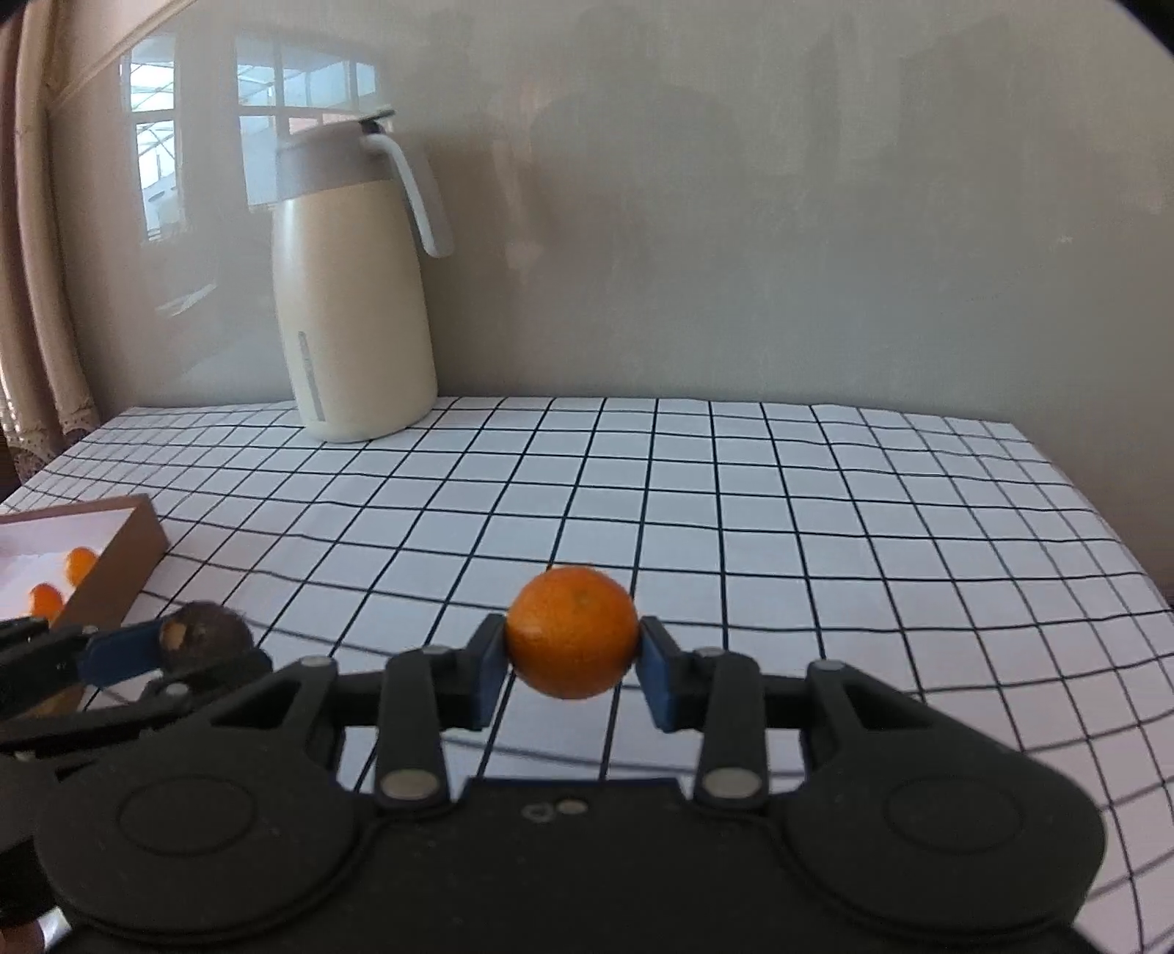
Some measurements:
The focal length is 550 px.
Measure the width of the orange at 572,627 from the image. 1.2 in, roughly.
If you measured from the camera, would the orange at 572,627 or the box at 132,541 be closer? The orange, by the look of it.
